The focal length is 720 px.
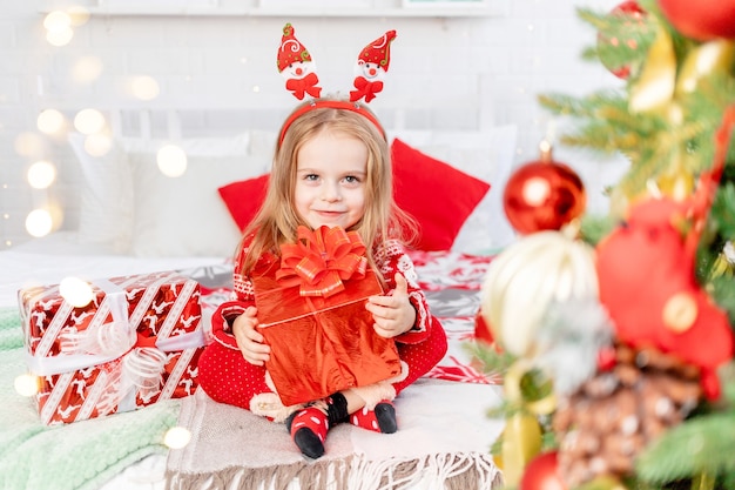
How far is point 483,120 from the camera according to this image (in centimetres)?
257

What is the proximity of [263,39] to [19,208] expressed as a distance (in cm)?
112

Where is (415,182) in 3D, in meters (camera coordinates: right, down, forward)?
(0.14, -0.19, 2.14)

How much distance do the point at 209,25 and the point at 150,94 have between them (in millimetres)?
327

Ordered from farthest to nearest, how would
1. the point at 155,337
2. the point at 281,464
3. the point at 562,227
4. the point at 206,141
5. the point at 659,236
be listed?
the point at 206,141 > the point at 155,337 > the point at 281,464 > the point at 562,227 > the point at 659,236

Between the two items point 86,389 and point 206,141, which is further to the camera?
point 206,141

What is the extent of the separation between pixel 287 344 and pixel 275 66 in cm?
170

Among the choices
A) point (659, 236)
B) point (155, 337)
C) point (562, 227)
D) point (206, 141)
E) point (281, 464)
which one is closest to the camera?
point (659, 236)

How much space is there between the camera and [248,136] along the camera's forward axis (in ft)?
7.91

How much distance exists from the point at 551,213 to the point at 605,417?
136 mm

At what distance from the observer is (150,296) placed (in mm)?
1168

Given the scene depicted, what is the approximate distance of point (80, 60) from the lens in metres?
2.55

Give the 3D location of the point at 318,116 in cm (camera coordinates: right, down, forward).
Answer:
(-9, -23, 127)

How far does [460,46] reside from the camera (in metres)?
2.63

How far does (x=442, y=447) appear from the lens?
1.01 metres

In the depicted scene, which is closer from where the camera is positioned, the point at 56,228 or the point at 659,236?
the point at 659,236

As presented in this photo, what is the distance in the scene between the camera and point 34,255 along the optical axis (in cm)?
213

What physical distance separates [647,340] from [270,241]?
97 cm

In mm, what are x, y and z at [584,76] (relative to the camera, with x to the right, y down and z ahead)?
(819, -635, 2711)

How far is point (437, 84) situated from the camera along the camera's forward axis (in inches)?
104

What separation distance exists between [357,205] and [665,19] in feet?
2.80

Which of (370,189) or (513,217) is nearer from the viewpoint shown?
(513,217)

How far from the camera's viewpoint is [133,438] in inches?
40.4
